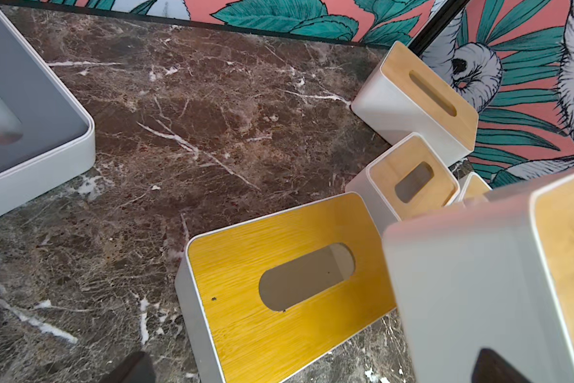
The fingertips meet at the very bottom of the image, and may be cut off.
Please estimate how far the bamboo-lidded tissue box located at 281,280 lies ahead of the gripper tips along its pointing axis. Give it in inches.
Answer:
The gripper's remaining advance to be level with the bamboo-lidded tissue box located at 281,280 is 6.4 inches.
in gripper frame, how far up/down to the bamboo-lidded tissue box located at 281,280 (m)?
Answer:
The gripper's vertical error to the bamboo-lidded tissue box located at 281,280, expressed in its own frame, is 0.118 meters down.
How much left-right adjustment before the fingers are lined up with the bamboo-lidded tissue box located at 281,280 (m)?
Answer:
The left/right gap between the gripper fingers and the bamboo-lidded tissue box located at 281,280 measures 0.026 meters left.
